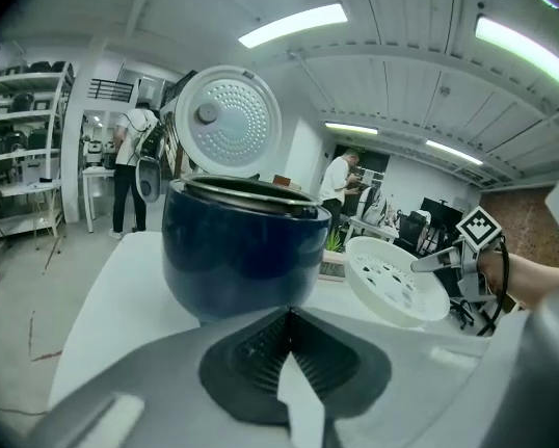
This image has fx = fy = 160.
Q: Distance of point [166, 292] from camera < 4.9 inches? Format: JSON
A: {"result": false}
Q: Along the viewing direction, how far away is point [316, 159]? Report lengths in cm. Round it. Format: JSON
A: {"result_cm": 420}
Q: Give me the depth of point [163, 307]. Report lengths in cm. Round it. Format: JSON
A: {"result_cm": 23}
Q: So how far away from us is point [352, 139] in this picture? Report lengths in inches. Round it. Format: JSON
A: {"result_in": 157}
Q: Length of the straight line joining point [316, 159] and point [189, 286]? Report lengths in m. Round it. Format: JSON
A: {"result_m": 4.60}
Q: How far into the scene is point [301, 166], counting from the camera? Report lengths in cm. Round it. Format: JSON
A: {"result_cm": 381}
